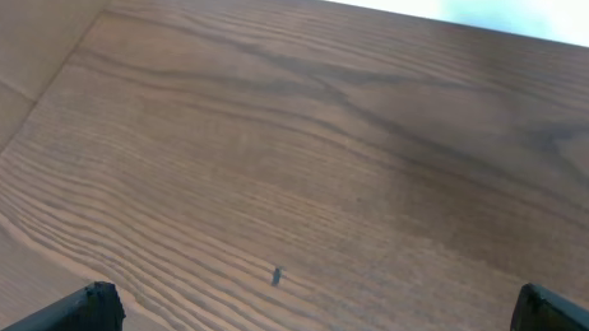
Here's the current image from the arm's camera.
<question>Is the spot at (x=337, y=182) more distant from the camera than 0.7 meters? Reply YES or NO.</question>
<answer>NO</answer>
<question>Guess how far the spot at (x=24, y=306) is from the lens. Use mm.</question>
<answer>387 millimeters</answer>
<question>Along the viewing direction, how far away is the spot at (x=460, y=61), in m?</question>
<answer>0.371 meters</answer>
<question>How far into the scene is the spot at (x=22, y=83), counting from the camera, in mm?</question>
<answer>470 millimeters</answer>
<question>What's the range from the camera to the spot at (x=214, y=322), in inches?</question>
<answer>13.2 inches</answer>
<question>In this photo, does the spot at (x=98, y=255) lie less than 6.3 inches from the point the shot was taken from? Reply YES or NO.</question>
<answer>NO</answer>
